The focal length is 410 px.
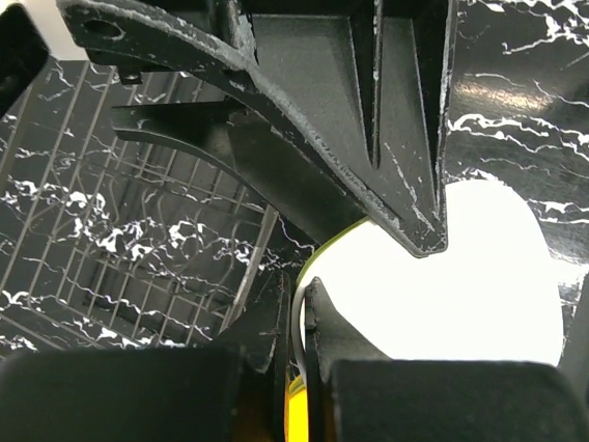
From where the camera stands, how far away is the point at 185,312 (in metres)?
0.428

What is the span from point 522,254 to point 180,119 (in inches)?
5.86

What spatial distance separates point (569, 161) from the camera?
0.348m

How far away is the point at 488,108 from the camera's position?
14.59 inches

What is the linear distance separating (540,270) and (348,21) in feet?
0.363

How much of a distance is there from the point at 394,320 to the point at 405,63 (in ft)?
0.269

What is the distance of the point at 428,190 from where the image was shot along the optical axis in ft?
0.402

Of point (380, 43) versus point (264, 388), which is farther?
point (380, 43)

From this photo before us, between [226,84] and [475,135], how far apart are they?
328mm

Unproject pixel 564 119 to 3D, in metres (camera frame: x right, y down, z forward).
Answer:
(0.242, -0.091, 0.353)

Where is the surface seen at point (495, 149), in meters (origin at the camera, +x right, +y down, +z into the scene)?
(0.184, -0.065, 0.365)

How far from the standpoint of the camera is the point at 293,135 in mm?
109

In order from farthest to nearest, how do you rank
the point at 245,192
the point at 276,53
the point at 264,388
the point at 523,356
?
the point at 245,192 → the point at 523,356 → the point at 276,53 → the point at 264,388

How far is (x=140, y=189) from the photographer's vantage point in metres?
0.459

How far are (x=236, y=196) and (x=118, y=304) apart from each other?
18.0cm

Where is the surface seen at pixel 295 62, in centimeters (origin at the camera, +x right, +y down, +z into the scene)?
(0.0, -4.2, 10.8)

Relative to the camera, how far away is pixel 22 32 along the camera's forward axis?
0.449ft

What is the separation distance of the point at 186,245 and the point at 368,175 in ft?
1.149

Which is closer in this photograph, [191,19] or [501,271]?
[191,19]

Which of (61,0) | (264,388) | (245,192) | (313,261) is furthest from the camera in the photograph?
(245,192)

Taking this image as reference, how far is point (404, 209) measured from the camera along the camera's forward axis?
12.0cm

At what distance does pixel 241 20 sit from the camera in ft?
0.311

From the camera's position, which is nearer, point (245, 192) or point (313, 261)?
point (313, 261)
